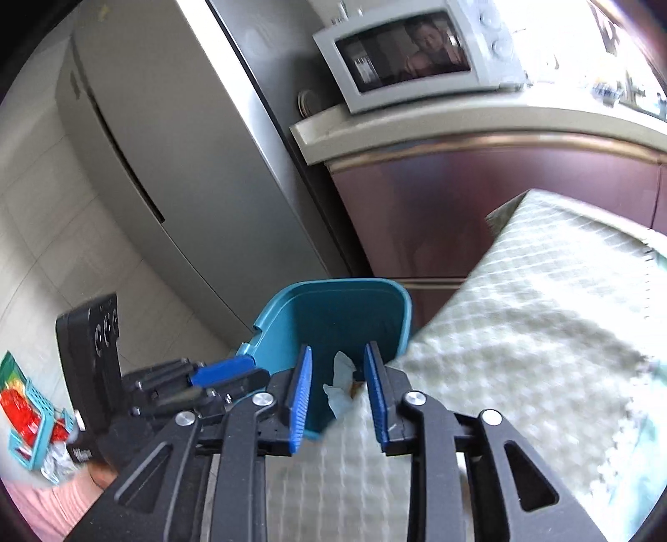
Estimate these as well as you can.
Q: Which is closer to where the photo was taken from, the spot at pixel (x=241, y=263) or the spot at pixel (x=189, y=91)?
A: The spot at pixel (x=189, y=91)
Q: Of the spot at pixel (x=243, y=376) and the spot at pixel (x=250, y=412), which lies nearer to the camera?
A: The spot at pixel (x=250, y=412)
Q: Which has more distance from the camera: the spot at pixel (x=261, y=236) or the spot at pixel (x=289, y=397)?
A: The spot at pixel (x=261, y=236)
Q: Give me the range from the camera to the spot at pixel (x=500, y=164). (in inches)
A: ~12.6 inches
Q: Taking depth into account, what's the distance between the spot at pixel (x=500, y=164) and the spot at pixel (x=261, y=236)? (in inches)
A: ~19.4 inches
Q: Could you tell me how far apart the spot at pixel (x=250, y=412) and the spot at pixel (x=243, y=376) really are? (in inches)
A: ~4.6 inches
